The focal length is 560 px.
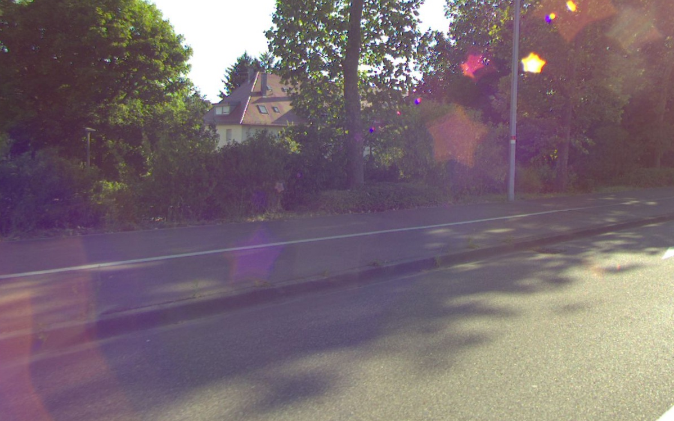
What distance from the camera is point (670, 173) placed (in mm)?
24701

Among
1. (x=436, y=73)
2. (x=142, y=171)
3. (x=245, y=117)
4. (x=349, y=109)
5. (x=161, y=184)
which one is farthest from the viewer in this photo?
(x=245, y=117)

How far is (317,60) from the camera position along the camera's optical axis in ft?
40.8

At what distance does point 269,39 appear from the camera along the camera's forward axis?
12.0 metres

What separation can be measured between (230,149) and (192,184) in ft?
5.35

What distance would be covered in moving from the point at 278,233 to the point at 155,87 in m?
25.3

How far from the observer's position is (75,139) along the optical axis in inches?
1105

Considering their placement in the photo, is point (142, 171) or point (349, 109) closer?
point (142, 171)

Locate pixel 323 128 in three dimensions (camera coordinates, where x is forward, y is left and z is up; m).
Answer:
(12.60, 0.32, 1.78)

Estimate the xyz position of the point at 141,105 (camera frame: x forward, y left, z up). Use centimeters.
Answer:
(2883, 1036, 534)

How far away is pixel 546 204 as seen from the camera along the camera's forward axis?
14071 mm

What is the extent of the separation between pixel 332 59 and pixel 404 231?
6.27m

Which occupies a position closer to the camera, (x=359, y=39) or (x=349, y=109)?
(x=349, y=109)

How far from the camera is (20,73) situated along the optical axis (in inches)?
1101

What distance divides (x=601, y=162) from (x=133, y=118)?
23.4 m

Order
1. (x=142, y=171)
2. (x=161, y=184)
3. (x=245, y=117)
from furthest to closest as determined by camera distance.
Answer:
(x=245, y=117) → (x=142, y=171) → (x=161, y=184)

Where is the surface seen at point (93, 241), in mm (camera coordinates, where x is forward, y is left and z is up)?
(7415, 3248, -404)

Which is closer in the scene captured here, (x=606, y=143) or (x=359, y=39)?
(x=359, y=39)

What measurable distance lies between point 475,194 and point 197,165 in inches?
318

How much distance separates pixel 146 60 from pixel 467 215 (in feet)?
70.9

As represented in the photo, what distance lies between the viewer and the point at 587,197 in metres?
16.5

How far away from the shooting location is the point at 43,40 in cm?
2746

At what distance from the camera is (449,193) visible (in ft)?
48.7
